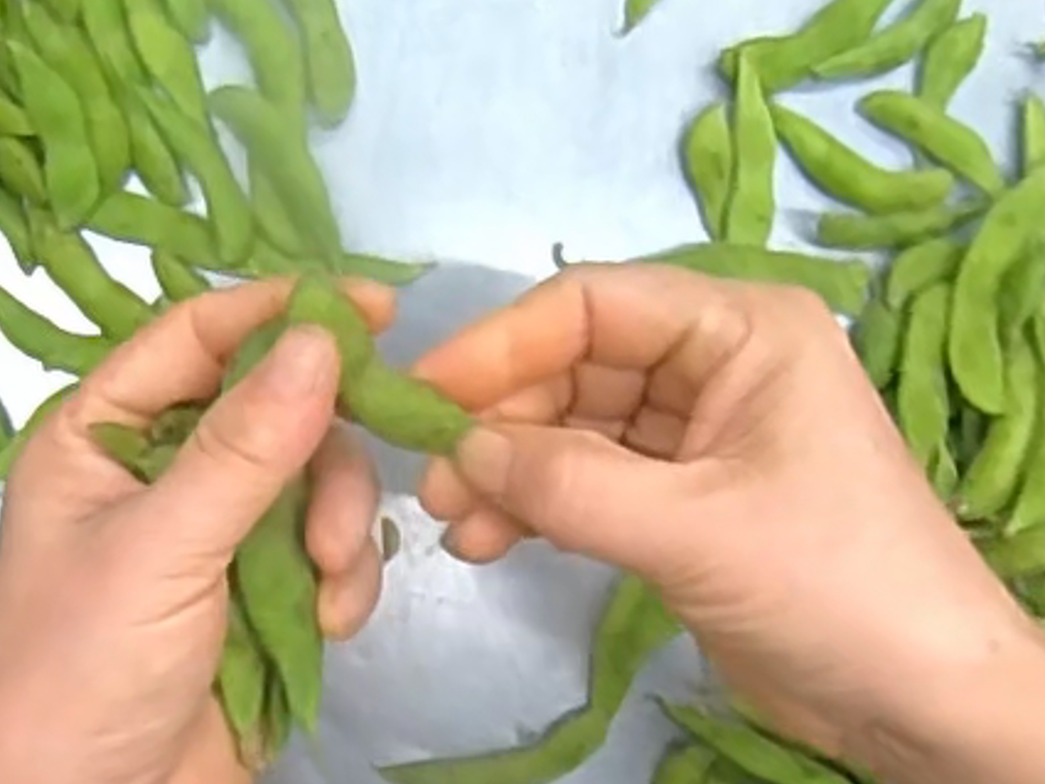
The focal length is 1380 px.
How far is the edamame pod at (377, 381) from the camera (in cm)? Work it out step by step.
Opposite edges: (291, 295), (448, 456)
True span ≈ 4.4 cm
Span in the image = √((448 − 291)² + (456 − 295)²) = 225 px
Depth = focal length × true span ÷ span in the image = 1380 × 4.4 ÷ 225 = 27.0 cm
